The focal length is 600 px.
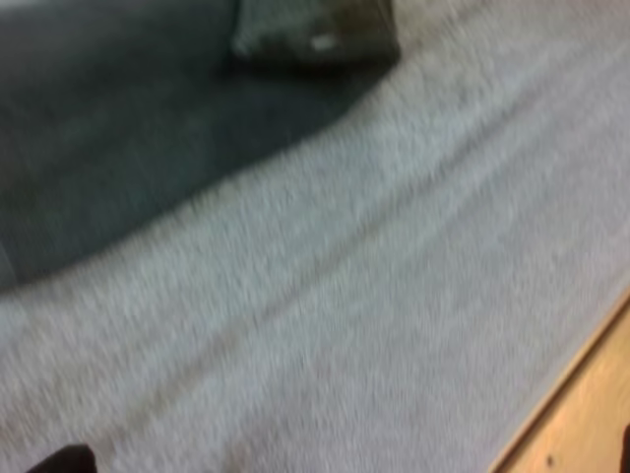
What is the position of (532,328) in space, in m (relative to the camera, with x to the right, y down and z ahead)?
(0.117, 0.046, 0.345)

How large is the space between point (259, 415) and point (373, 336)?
7.1cm

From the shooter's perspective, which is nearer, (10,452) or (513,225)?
(10,452)

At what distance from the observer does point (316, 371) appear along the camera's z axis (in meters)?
0.302

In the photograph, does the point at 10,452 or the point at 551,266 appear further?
the point at 551,266

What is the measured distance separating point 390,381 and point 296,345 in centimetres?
5.3

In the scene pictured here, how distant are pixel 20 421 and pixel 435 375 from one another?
199mm

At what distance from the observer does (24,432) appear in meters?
0.256

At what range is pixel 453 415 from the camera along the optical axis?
1.046ft

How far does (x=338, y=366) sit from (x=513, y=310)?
0.110m

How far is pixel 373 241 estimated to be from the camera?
0.327 meters

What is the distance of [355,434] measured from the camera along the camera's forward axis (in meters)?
0.301

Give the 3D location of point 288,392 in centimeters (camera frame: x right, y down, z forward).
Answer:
(-1.9, 7.2, 29.6)

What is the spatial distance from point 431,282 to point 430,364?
0.146ft

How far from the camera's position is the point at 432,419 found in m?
0.315

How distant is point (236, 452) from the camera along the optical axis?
0.925ft

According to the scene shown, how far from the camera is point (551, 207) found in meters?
0.367

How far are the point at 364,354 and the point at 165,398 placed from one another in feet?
0.330

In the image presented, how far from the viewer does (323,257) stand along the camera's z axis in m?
0.316

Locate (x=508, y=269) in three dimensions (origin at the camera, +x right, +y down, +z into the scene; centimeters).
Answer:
(10.5, 1.3, 34.8)
